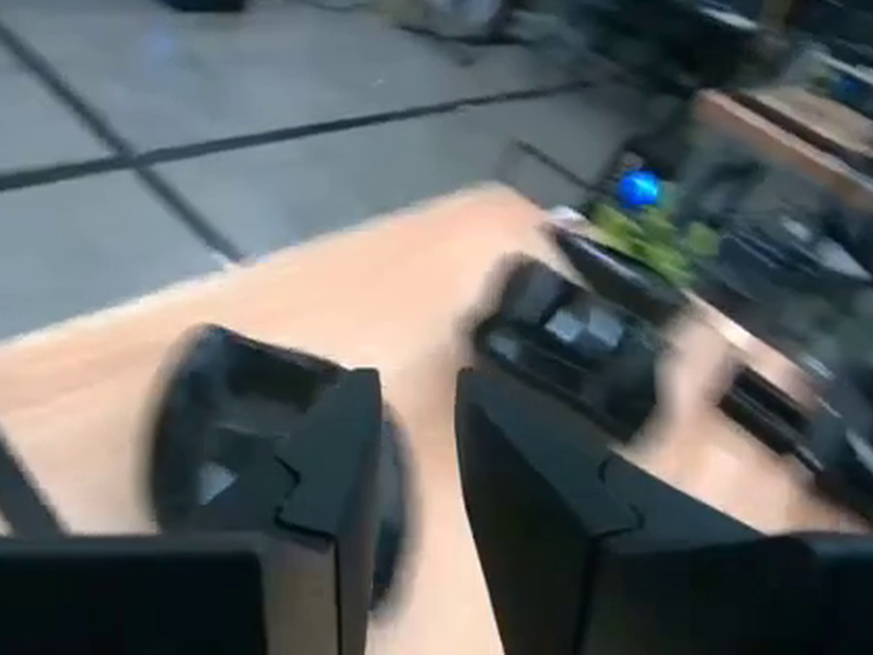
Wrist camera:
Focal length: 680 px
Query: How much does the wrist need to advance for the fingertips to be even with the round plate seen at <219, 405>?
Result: roughly 10.4 cm
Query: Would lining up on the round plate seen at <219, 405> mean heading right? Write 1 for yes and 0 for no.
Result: 0
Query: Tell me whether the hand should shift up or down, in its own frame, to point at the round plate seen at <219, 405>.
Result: down
